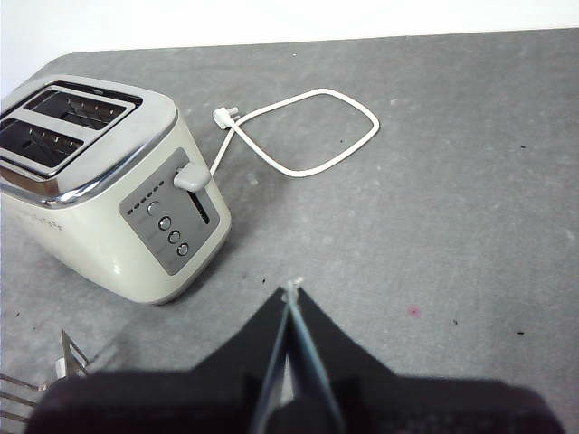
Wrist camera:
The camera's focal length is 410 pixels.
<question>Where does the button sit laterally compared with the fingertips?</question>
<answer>left 9.6cm</answer>
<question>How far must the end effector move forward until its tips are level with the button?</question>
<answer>24.5cm</answer>
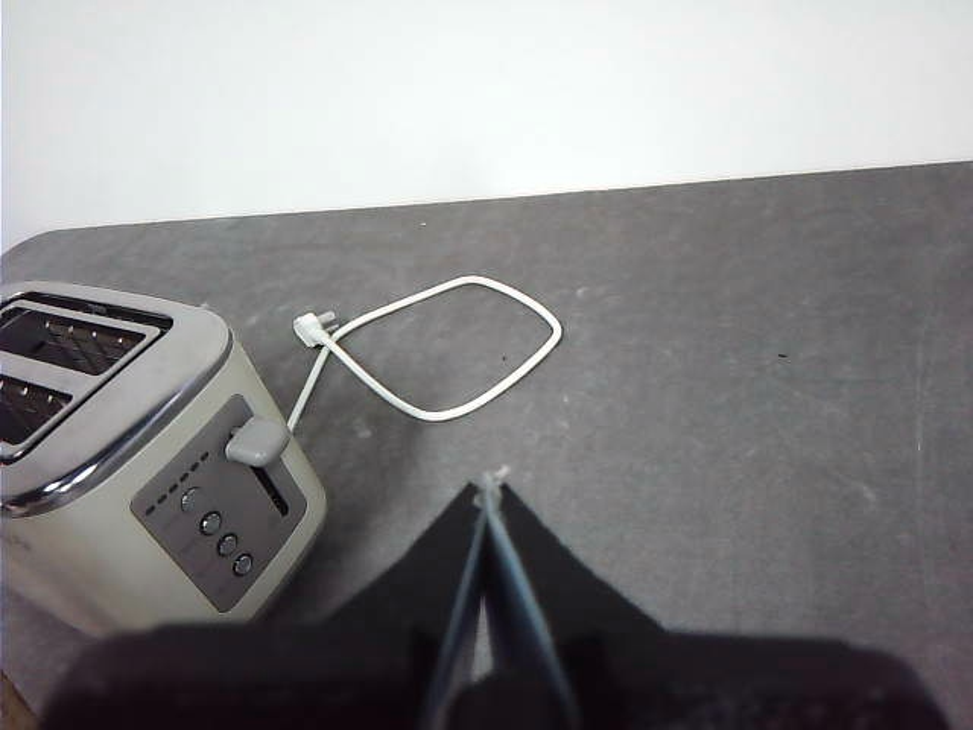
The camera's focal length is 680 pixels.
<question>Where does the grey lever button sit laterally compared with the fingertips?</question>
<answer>left 13.3cm</answer>
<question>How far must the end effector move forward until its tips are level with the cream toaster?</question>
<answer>18.4cm</answer>
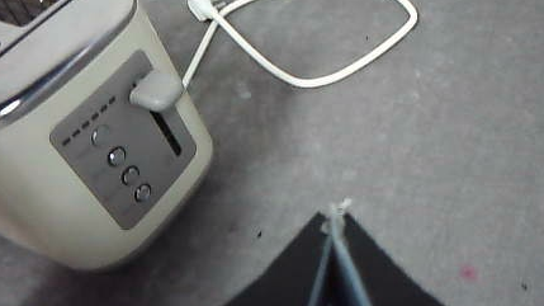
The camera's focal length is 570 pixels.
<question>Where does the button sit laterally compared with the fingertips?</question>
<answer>left 15.0cm</answer>
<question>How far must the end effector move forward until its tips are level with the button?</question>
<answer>23.1cm</answer>
